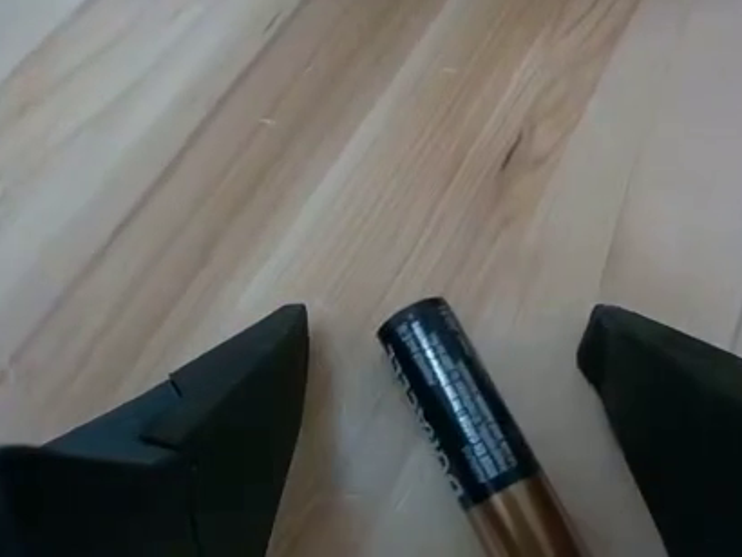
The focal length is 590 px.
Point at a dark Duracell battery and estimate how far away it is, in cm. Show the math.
Position in the image: (487, 460)
Opposite edges: (441, 461), (514, 421)
Size in pixels = sqrt((514 - 441)^2 + (461 - 421)^2) = 83 px
Actual size: about 1.2 cm
Depth = focal length * actual size / size in pixels = 590 * 1.2 / 83 = 8.5 cm
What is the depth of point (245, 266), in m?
0.098
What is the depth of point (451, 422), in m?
0.084
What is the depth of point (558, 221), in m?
0.099
